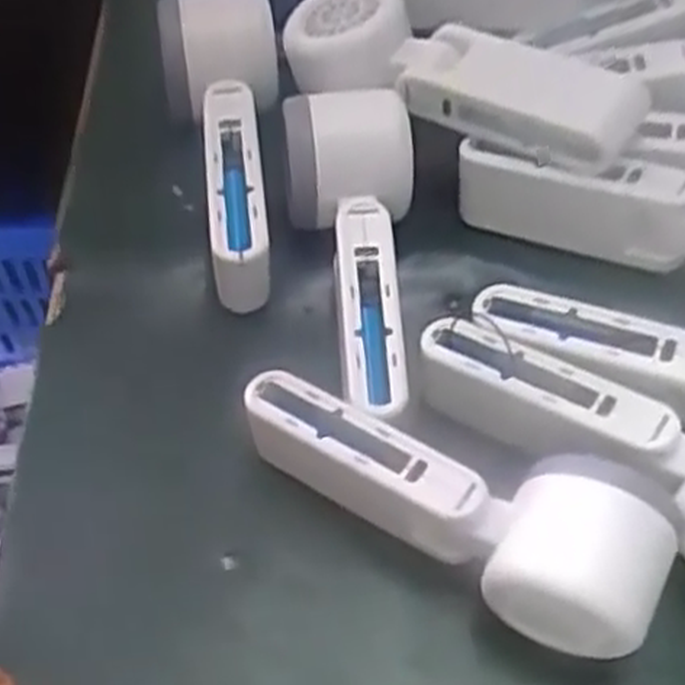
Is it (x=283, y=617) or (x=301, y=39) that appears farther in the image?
(x=301, y=39)

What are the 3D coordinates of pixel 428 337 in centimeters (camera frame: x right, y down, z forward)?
(3.4, -0.1, 41.5)

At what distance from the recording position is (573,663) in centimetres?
37.1

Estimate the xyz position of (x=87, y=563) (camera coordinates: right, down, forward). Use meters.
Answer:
(-0.104, 0.091, 0.414)

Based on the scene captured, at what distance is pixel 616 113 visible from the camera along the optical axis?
455mm

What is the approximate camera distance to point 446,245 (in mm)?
489

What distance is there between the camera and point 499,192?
1.541ft

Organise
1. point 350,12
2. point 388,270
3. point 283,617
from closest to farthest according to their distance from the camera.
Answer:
point 283,617, point 388,270, point 350,12

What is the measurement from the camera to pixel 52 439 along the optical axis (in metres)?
0.45

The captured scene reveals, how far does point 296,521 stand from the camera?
41.0 centimetres

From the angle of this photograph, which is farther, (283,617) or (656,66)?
(656,66)

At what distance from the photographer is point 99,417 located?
458 millimetres

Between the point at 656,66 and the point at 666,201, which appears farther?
the point at 656,66

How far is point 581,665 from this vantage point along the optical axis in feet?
1.22

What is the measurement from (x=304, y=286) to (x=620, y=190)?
137 mm

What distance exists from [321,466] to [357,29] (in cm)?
19.5

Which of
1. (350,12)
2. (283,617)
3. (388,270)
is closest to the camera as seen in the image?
(283,617)

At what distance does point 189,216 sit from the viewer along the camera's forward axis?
0.49m

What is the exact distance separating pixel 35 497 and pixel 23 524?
0.01 metres

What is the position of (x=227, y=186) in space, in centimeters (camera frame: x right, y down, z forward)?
(-5.1, -6.8, 46.7)

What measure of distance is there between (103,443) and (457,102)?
0.692ft

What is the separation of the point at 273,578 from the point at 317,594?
1.8 centimetres

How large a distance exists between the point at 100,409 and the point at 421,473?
0.16 metres
